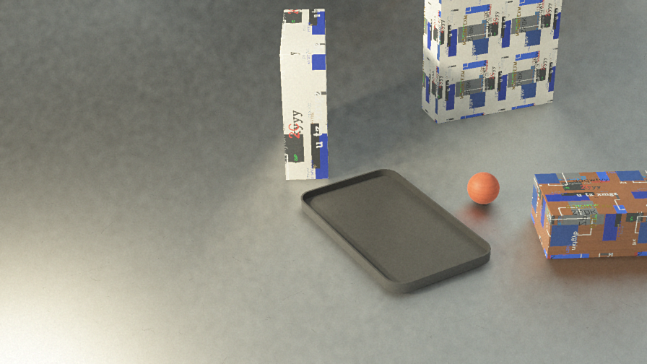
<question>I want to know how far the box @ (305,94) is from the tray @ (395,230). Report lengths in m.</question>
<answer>0.22</answer>
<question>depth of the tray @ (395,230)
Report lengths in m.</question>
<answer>1.34</answer>
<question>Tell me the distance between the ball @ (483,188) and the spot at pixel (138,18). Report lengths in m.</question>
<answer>0.93</answer>
